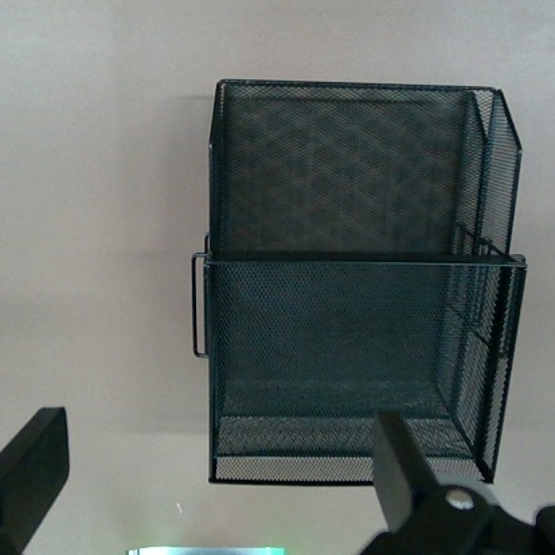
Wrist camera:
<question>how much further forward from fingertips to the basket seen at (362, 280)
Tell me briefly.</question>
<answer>About 38.6 cm.</answer>
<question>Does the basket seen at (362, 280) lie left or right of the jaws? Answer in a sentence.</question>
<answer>I'd say right.</answer>
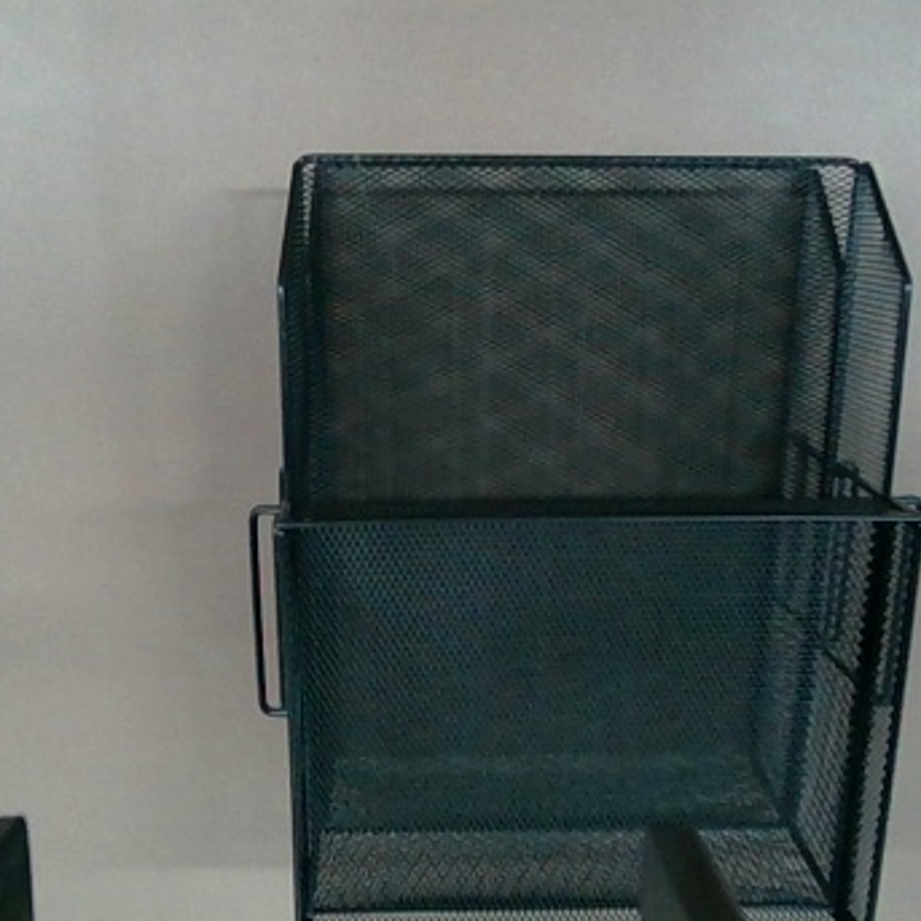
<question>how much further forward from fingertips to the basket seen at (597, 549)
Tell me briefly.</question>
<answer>About 38.3 cm.</answer>
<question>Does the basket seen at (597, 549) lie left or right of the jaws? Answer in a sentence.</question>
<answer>I'd say right.</answer>
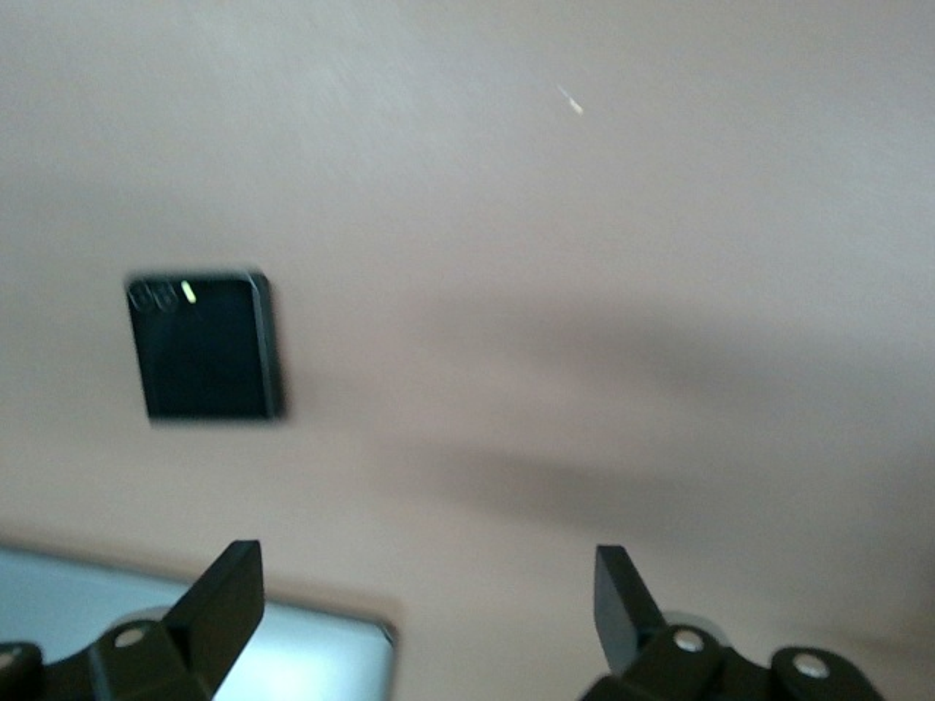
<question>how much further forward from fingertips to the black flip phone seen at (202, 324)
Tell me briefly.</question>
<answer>About 14.3 cm.</answer>
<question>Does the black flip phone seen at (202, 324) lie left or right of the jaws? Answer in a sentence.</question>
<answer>I'd say left.</answer>
